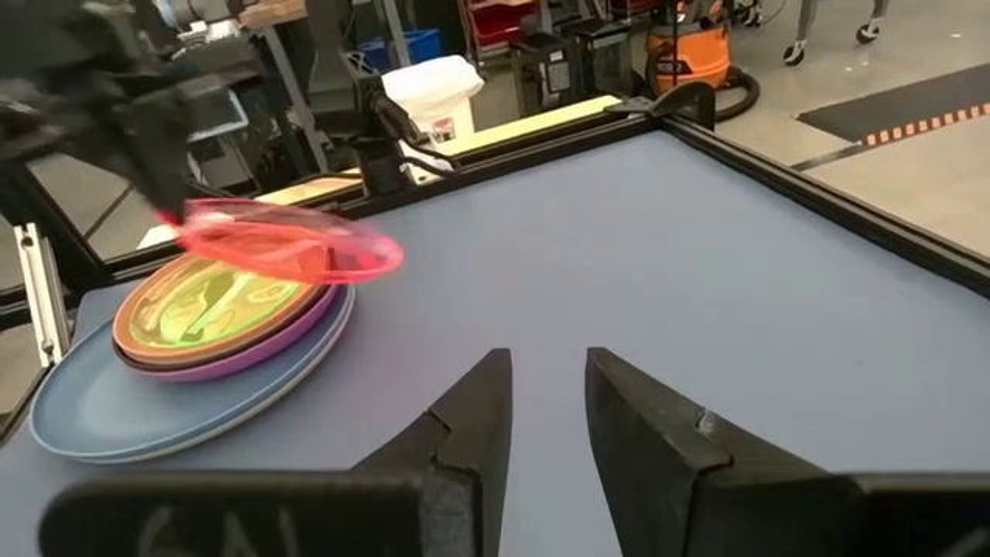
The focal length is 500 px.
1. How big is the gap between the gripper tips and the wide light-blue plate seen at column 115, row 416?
416 mm
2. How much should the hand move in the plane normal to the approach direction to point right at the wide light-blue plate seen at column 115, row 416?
305 mm left and 175 mm down
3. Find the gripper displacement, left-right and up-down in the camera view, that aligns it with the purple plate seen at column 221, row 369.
221 mm left and 139 mm down
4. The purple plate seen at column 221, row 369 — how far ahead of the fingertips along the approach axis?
232 mm
